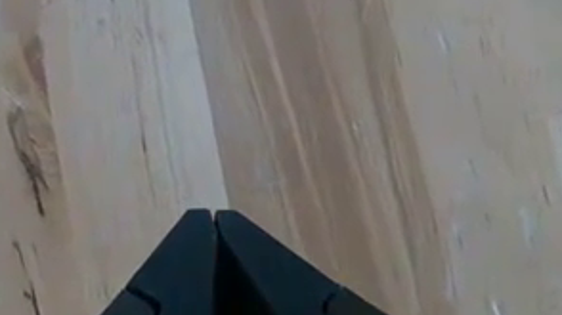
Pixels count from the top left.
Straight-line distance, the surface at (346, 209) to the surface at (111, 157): 0.066 metres.
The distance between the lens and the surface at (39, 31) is 0.167 metres.
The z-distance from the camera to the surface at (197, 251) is 0.086 metres.
